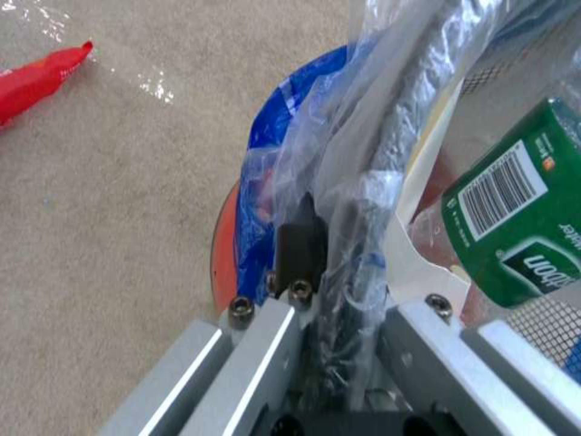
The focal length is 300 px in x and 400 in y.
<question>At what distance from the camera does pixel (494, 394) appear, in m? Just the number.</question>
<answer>0.062</answer>
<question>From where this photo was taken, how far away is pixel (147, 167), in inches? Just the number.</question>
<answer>16.5</answer>
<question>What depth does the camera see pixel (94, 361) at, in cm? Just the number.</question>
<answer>34.3</answer>
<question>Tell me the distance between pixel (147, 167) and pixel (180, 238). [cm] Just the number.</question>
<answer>8.9</answer>
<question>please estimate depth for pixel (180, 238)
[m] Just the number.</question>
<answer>0.417</answer>
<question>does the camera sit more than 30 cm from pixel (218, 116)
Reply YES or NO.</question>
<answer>YES</answer>
